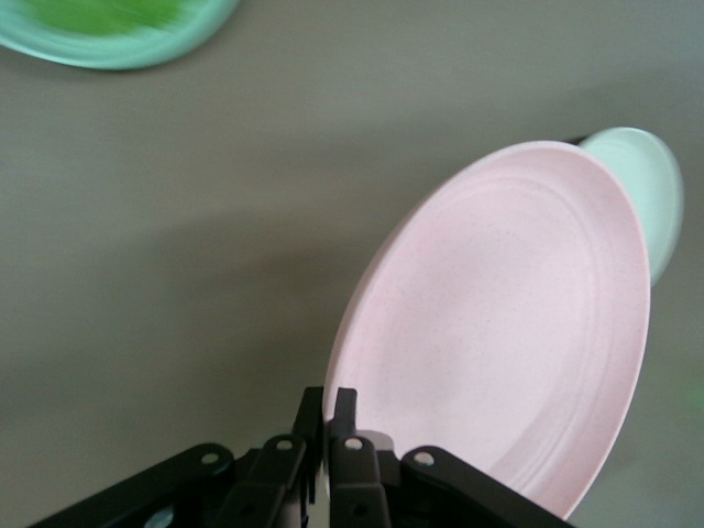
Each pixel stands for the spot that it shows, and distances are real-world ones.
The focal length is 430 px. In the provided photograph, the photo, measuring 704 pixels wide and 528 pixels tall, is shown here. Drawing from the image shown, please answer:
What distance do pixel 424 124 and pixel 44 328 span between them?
0.329 metres

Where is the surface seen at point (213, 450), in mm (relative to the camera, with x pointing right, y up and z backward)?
(-39, -50, -116)

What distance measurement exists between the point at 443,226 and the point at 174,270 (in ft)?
0.747

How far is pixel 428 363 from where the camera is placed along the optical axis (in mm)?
191

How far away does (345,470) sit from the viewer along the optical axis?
0.355 feet

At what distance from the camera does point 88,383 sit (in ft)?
1.034

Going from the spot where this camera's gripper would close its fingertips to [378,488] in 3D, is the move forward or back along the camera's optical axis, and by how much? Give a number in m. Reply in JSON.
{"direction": "back", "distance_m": 0.069}

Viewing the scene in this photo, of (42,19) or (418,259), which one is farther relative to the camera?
(42,19)

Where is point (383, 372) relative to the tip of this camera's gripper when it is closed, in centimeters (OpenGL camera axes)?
(2.2, 1.9, -1.3)

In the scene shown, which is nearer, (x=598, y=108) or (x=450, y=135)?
(x=450, y=135)

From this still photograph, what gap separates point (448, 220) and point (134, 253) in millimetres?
240

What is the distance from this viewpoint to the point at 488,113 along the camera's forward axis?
38.4 centimetres

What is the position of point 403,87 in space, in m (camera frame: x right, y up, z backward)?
(0.039, 0.149, -0.349)

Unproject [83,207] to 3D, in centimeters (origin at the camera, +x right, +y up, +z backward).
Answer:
(-18.6, 4.2, -28.8)

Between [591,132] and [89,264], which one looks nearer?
[89,264]

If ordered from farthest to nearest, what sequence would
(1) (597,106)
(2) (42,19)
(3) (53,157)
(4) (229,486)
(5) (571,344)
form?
(1) (597,106) → (3) (53,157) → (2) (42,19) → (5) (571,344) → (4) (229,486)

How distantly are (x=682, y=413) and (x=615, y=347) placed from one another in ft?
1.707

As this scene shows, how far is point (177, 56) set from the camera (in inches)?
11.23

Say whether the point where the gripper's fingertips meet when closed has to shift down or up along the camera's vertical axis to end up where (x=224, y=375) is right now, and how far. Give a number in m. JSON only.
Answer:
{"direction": "down", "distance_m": 0.026}

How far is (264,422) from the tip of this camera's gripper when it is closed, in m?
0.234

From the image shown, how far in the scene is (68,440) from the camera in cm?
31.9

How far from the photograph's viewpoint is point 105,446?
33.0cm

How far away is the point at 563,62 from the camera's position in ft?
1.311

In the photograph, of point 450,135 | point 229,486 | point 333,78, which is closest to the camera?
point 229,486

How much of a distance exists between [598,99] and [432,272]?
1.211ft

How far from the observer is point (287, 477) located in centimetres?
10.5

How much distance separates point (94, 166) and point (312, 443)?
10.10 inches
